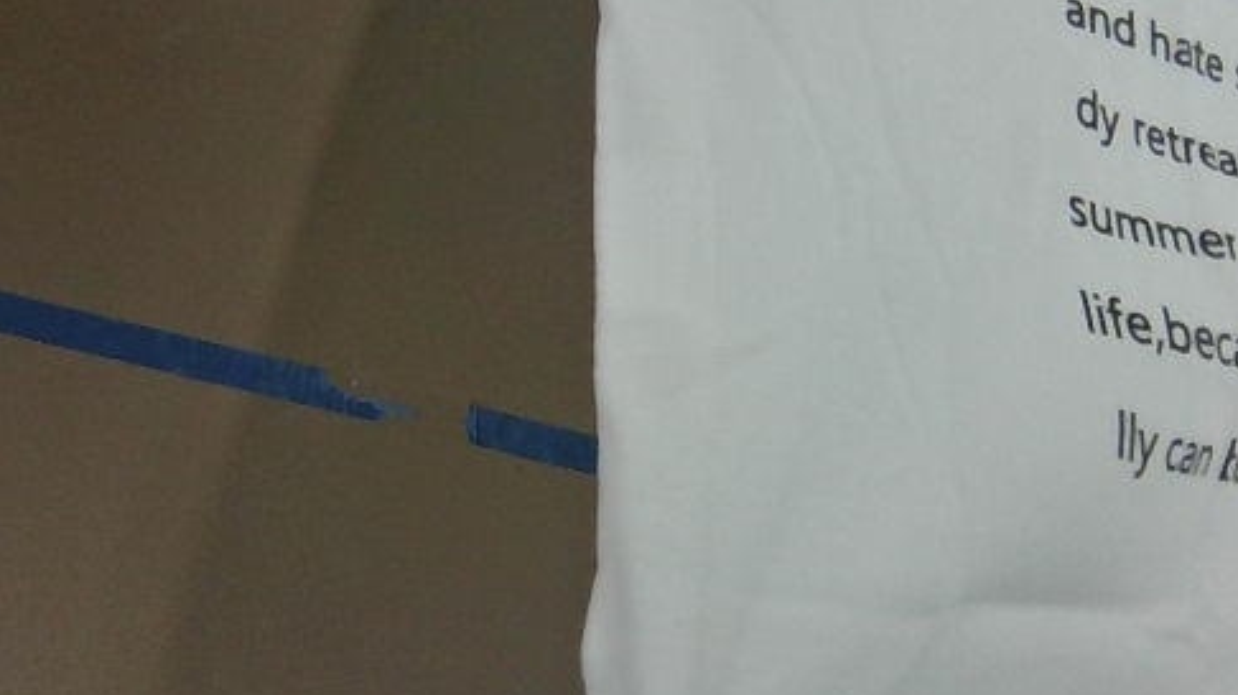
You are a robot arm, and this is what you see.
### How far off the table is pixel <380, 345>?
roughly 0.0 cm

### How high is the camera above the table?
roughly 29.5 cm

